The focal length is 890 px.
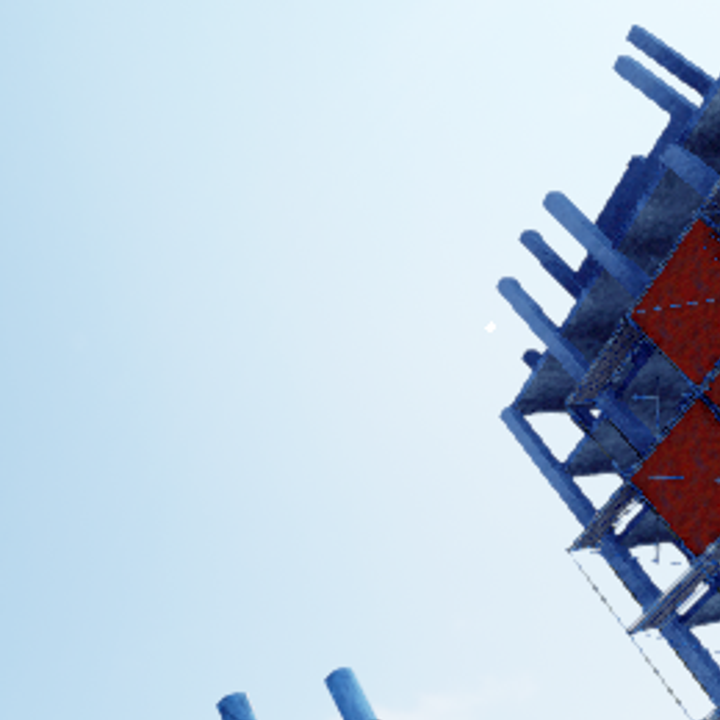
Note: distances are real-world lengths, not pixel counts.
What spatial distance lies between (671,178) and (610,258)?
323 centimetres

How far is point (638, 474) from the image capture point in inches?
1307

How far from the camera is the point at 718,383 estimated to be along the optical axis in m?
30.9

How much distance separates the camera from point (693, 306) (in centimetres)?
3191

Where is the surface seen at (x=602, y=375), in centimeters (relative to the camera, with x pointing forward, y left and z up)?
(3603, -877, -105)

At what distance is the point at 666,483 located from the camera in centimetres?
3225

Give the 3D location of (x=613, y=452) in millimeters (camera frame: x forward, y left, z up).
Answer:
(39783, -10369, -4380)

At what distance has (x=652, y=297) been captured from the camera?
3326 centimetres

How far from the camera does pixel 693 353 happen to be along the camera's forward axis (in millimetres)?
31777

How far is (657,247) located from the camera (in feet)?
127

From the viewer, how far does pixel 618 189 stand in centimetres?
4805

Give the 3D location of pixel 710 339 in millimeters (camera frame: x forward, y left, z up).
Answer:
(31309, -10797, 168)

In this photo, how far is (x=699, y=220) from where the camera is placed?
3200 centimetres
